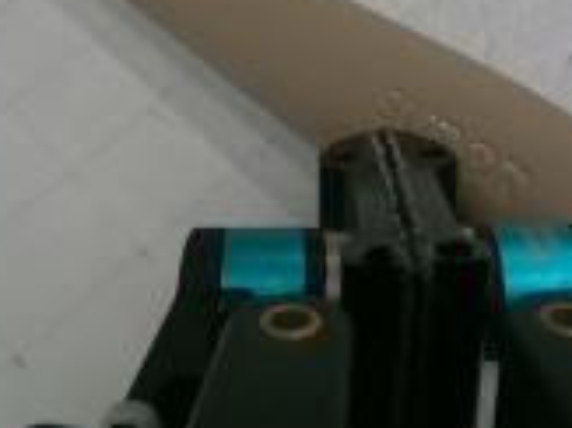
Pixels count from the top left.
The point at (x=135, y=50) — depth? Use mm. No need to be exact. 135 mm
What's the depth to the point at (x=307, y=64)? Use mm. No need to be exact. 101 mm
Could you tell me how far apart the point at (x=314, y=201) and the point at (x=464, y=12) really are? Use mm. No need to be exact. 44 mm
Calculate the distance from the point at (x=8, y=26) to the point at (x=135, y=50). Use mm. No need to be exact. 26 mm
